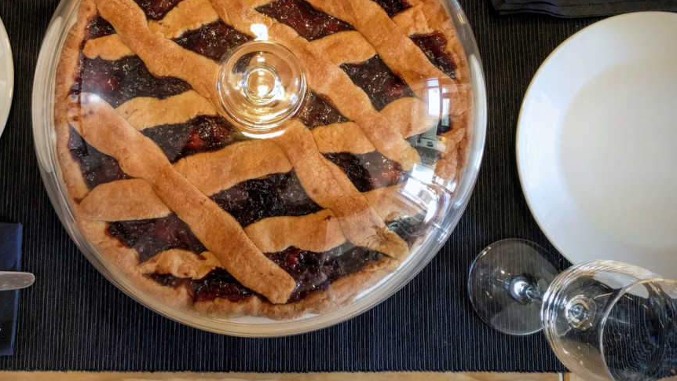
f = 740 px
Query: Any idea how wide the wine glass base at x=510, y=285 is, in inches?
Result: about 2.9 inches
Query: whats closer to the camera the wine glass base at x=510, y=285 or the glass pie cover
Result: the glass pie cover
